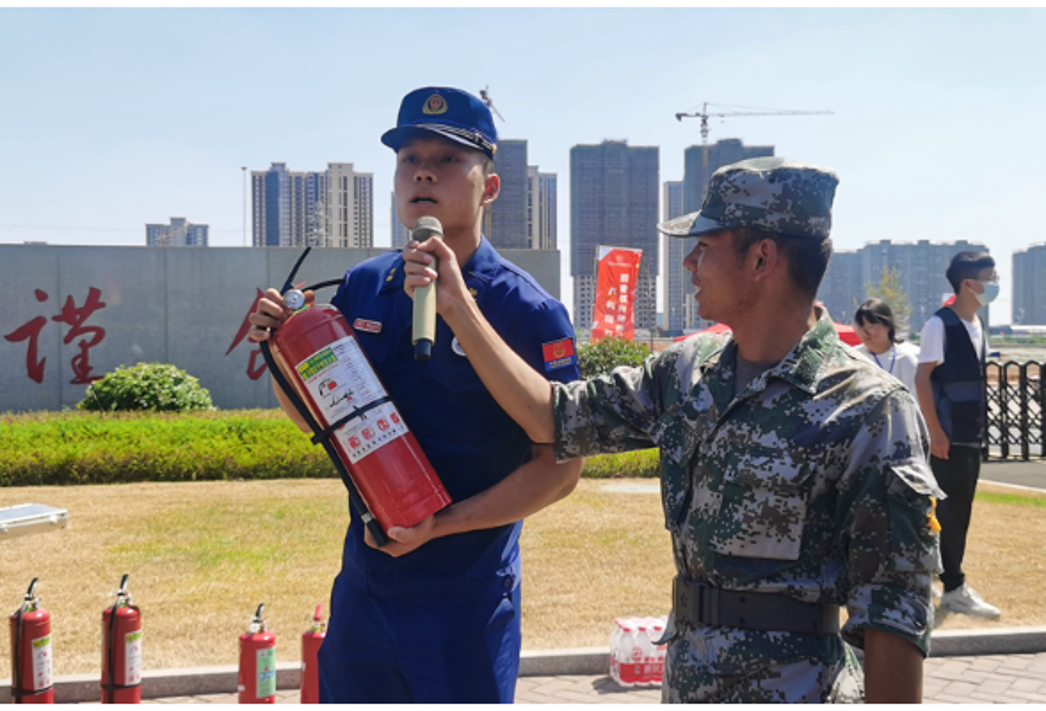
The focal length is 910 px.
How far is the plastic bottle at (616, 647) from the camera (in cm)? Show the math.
Endpoints: (618, 618), (615, 682)
Real size ≈ 36.0 cm
Size in pixels = √((618 - 615)² + (682 - 618)²) = 64 px
Distance from the camera = focal length · real size / size in pixels = 910 · 36.0 / 64 = 511.9 cm
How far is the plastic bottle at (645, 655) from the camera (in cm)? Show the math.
Endpoints: (645, 619), (644, 685)
Real size ≈ 36.5 cm
Size in pixels = √((645 - 644)² + (685 - 619)²) = 66 px
Distance from the camera = focal length · real size / size in pixels = 910 · 36.5 / 66 = 503.3 cm
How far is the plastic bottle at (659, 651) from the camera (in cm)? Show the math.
Endpoints: (659, 617), (659, 685)
Real size ≈ 37.9 cm
Size in pixels = 685 - 617 = 68 px
Distance from the camera = focal length · real size / size in pixels = 910 · 37.9 / 68 = 507.2 cm
